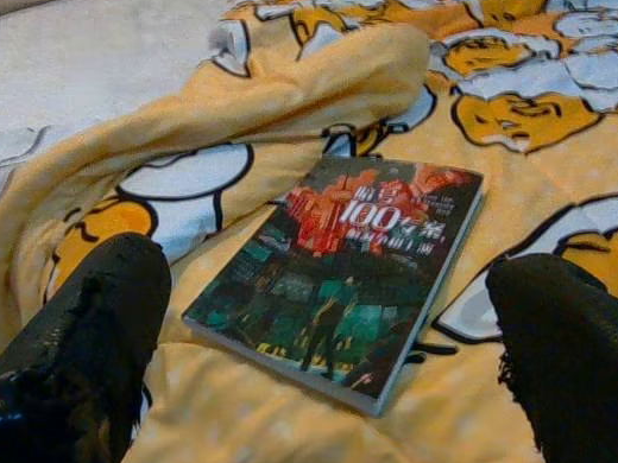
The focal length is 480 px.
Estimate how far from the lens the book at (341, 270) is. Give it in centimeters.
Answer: 31.2
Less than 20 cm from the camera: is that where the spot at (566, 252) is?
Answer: No
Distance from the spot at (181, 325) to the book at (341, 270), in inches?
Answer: 4.3
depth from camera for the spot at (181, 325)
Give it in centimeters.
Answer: 31.4
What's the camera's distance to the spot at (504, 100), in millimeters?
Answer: 477
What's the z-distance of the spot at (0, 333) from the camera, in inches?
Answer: 17.1
